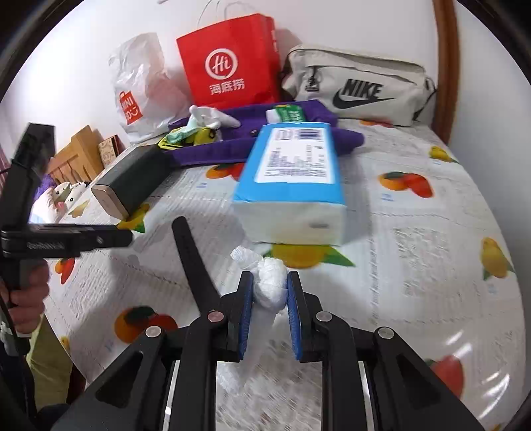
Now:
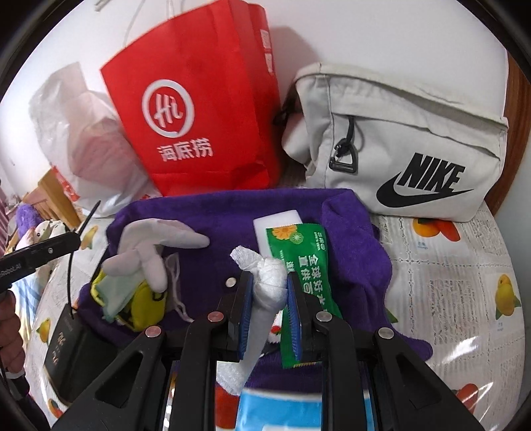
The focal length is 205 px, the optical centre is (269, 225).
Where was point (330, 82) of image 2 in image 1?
[305, 52]
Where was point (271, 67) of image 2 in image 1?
[276, 48]
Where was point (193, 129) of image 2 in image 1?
[235, 74]
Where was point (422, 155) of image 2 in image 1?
[352, 79]
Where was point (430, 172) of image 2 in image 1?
[359, 87]
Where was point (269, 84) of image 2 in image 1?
[275, 57]
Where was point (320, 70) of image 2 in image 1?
[299, 48]
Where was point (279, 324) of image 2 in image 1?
[279, 137]
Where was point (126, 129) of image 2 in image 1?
[188, 75]
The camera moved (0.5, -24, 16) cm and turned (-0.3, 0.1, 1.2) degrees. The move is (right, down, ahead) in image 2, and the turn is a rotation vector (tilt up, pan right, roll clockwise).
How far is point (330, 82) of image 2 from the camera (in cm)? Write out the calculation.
Same point in image 1: (305, 52)
Lens distortion: too large to triangulate
Estimated depth: about 17.0 cm
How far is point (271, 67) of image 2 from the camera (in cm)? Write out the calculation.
Same point in image 1: (276, 48)
Lens distortion: too large to triangulate
Estimated depth: about 21.7 cm
